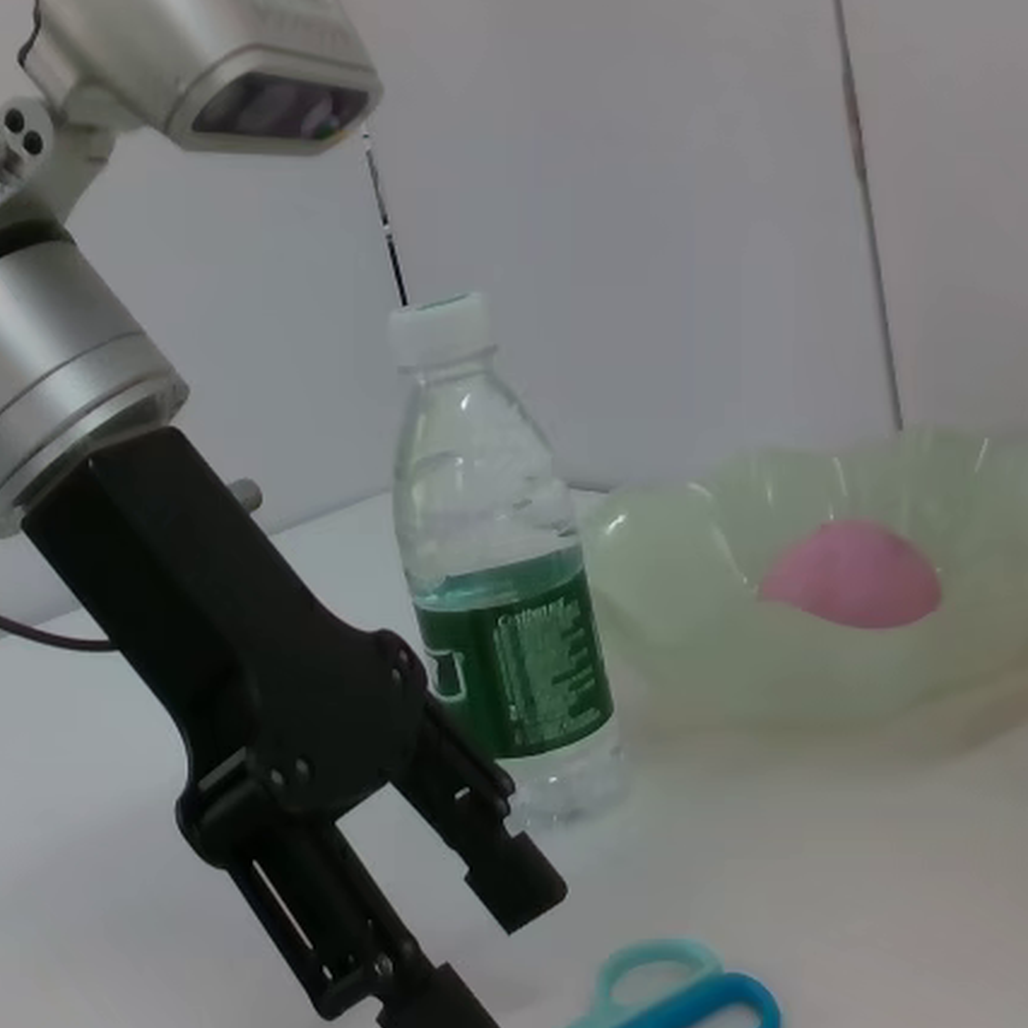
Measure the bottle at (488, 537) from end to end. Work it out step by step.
True size ≈ 17.5 cm
Opposite edges: (434, 308), (555, 821)
Apparent size = √((555 - 434)² + (821 - 308)²) = 527 px
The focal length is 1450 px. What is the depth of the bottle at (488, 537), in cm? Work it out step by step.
Distance = focal length · true size / apparent size = 1450 · 17.5 / 527 = 48.1 cm
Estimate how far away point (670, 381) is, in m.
0.805
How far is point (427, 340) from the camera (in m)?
0.456
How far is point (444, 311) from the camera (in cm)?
45.5
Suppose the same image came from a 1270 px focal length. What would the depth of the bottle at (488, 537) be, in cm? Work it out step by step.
Distance = focal length · true size / apparent size = 1270 · 17.5 / 527 = 42.2 cm
